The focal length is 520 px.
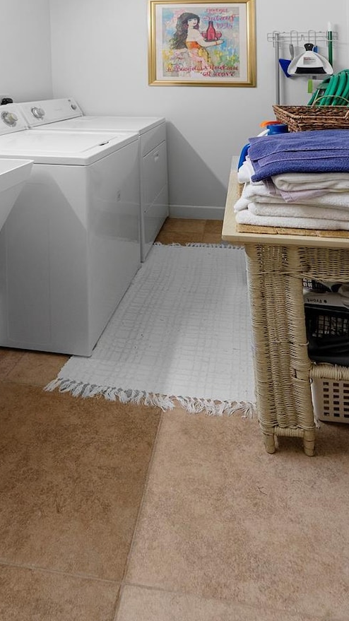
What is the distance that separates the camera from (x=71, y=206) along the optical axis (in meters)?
2.01

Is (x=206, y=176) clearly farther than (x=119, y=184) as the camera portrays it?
Yes

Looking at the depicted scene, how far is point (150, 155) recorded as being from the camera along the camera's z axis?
11.0ft

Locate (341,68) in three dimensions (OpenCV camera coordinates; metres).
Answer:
(1.21, -1.75, 3.72)

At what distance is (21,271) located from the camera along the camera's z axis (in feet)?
6.93

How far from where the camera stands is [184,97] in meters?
3.93

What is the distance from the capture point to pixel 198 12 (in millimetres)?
3741

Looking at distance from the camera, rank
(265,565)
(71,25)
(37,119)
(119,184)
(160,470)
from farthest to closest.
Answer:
(71,25), (37,119), (119,184), (160,470), (265,565)

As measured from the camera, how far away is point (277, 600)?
1.10 meters

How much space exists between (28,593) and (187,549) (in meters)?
0.36

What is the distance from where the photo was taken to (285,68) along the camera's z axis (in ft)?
12.2

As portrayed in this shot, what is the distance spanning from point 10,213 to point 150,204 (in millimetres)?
1470

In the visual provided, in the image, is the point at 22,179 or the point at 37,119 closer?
the point at 22,179

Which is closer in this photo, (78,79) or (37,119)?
(37,119)

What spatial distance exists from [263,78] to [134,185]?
1.65 m

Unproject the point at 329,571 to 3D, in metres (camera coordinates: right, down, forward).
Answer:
(0.35, 0.58, 1.17)

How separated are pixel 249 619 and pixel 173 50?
3.79 meters

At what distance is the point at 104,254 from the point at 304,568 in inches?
59.5

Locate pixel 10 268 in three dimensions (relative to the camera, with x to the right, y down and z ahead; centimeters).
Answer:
(-67, -17, 211)

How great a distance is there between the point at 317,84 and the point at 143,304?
2.33m

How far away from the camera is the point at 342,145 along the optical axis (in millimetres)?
1305

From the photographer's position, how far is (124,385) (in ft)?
6.37

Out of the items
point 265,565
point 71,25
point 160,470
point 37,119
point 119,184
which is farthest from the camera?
point 71,25
